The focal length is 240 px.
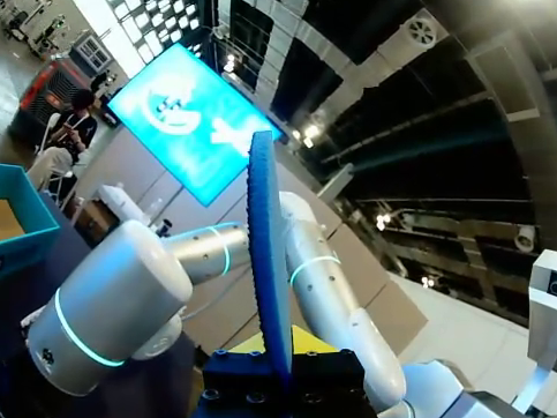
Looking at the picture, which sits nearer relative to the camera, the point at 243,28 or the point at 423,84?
the point at 423,84

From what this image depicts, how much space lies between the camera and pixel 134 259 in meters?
0.16

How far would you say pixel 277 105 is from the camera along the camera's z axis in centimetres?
719.4

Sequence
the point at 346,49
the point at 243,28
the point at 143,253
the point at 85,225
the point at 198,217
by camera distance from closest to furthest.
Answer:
the point at 143,253 < the point at 85,225 < the point at 198,217 < the point at 346,49 < the point at 243,28

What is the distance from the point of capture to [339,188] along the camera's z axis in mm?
6771

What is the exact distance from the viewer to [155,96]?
129.9cm

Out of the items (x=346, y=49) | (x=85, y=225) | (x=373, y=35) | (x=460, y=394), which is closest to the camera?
(x=460, y=394)

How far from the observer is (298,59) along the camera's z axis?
5180 millimetres

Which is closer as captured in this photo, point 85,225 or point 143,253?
point 143,253

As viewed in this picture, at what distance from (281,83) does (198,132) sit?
19.218ft

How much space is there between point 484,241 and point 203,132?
19.921 ft

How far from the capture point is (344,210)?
290.49 inches

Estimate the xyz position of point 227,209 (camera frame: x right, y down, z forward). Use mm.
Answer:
(-445, 1, 2112)

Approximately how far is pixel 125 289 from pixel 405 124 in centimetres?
557.5

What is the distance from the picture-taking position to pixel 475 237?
14.318 ft

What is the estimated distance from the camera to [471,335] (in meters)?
1.60

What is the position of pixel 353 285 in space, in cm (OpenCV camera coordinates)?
(70.5, 71.3, 213.5)

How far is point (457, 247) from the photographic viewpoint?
507.4 centimetres

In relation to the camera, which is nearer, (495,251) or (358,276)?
(358,276)

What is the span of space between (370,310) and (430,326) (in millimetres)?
908

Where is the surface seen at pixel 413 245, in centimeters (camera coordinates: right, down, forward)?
(404.3, 101.6, 646.3)

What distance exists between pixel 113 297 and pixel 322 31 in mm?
5438

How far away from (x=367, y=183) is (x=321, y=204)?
5.12 m
